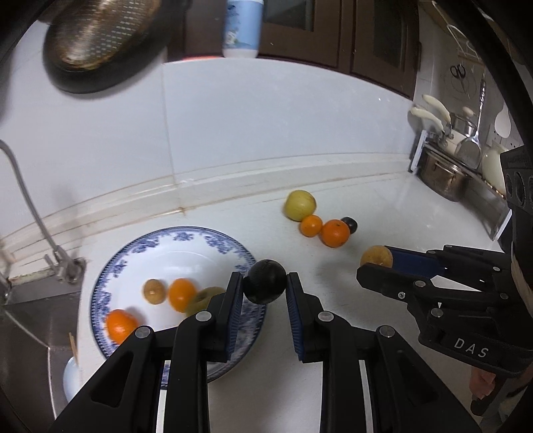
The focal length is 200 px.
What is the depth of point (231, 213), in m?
0.34
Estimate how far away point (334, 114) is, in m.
0.35
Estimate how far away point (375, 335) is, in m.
0.06
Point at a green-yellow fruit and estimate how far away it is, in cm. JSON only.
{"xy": [300, 205], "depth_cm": 29.9}
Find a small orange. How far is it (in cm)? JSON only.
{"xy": [335, 230], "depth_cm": 26.7}
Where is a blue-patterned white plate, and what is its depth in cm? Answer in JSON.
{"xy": [204, 256], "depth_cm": 25.3}
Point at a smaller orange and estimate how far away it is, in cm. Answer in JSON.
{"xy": [311, 224], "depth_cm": 28.4}
